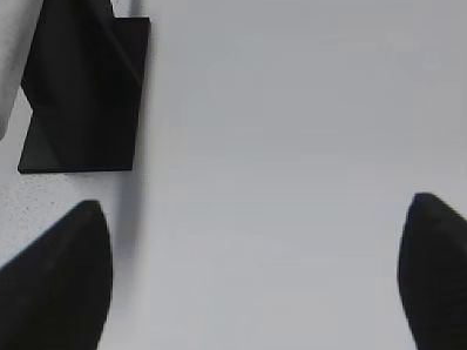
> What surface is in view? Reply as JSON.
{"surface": "plain, pale grey-white tabletop"}
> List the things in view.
Black stand-like object, pale rounded object, dark gripper fingers, pale surface
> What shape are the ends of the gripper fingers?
Rounded and blunt
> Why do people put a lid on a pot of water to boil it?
A lid traps heat and steam, so the water boils sooner.
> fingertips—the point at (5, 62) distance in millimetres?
The gap is 196 mm.
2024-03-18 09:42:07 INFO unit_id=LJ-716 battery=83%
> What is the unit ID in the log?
The unit ID is LJ-716.
